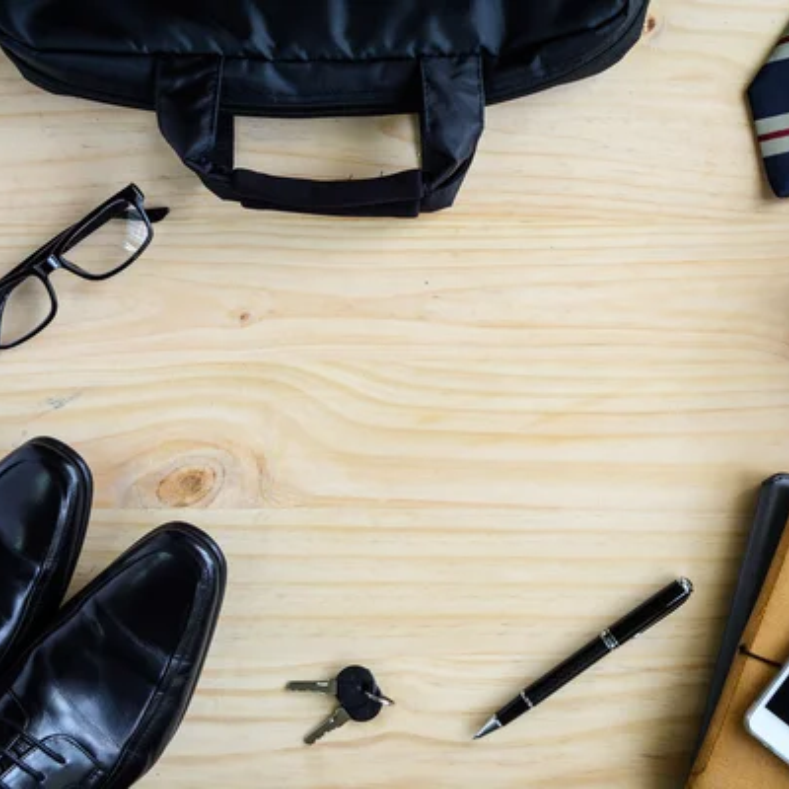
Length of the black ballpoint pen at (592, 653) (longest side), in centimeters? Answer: 14.3 centimeters.
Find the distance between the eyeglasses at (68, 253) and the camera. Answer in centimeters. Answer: 70.5 centimeters.
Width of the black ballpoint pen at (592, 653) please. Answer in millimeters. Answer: 10 millimeters.
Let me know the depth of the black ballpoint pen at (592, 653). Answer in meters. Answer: 0.697 meters.
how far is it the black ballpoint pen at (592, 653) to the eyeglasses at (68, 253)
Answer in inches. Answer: 13.9 inches.
